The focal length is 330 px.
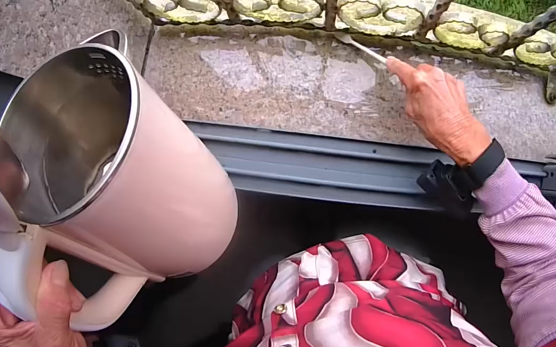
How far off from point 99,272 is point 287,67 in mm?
334

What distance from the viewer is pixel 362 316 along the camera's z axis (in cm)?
24.2

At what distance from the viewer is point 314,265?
0.374 metres

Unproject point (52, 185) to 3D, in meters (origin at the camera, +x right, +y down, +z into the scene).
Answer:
(-0.186, 0.015, 0.222)

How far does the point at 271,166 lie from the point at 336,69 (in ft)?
0.511

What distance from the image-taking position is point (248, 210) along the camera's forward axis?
137.0 centimetres

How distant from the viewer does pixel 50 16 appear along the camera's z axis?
0.228 m

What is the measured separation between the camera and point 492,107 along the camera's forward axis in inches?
15.28

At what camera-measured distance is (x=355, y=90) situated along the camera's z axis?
40.8cm

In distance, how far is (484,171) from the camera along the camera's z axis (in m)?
0.273

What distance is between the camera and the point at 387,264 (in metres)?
0.364

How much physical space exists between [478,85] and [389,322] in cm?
35.2

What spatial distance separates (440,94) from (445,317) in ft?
0.703

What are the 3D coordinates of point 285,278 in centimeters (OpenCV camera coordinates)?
(0.9, 12.8, 38.3)

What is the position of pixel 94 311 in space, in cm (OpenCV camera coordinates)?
(-14.4, 11.4, 21.3)

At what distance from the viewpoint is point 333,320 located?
254 mm
